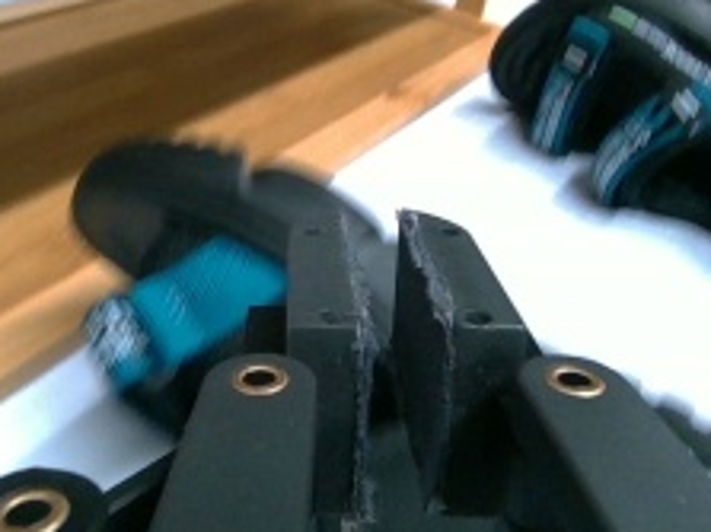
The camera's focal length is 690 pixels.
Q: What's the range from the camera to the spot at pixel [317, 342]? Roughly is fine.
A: 78 millimetres
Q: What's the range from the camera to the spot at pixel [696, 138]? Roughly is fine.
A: 284 millimetres
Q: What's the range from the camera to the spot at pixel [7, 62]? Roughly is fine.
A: 329 millimetres
